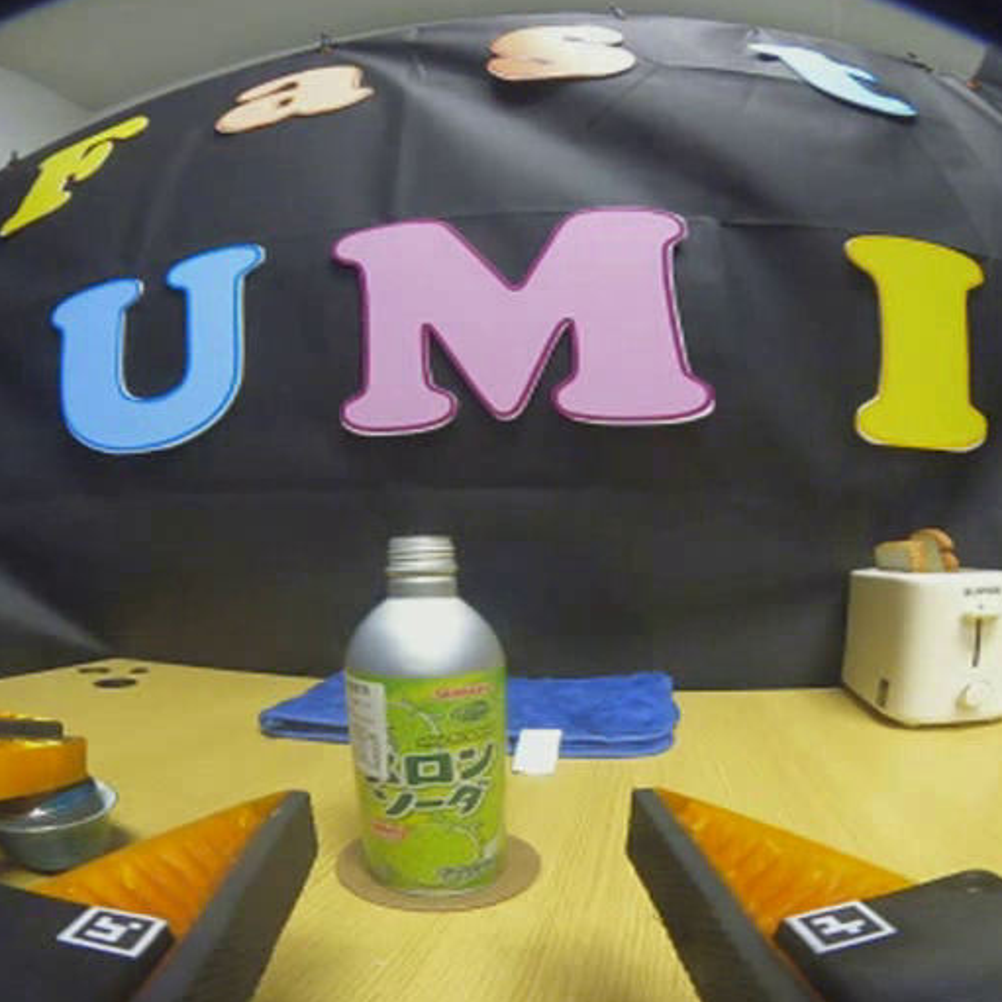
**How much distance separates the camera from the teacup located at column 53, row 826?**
approx. 21.5 centimetres

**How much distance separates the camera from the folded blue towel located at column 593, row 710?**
approx. 49.1 centimetres

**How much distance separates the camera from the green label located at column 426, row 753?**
approx. 23.2 centimetres

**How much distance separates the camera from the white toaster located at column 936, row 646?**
approx. 38.5 centimetres

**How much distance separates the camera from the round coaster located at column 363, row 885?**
approx. 26.3 centimetres

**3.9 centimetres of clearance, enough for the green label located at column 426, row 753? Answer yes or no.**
no

